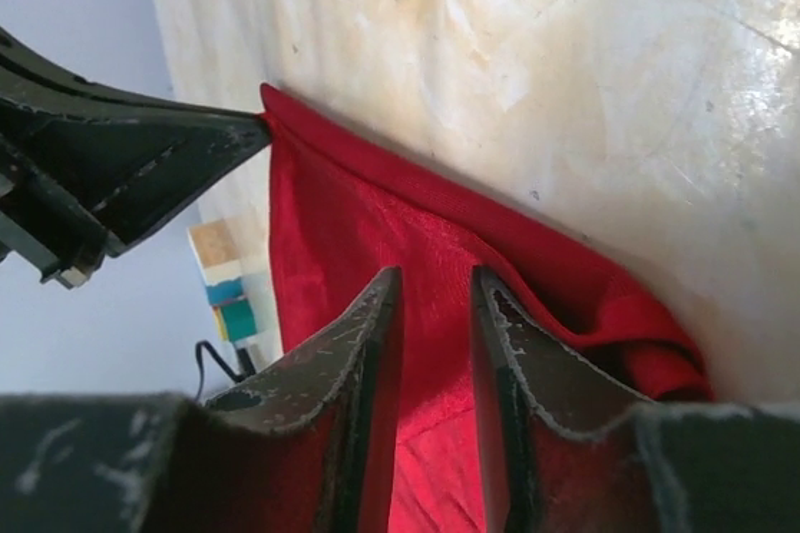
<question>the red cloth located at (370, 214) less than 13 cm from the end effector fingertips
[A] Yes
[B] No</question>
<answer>[A] Yes</answer>
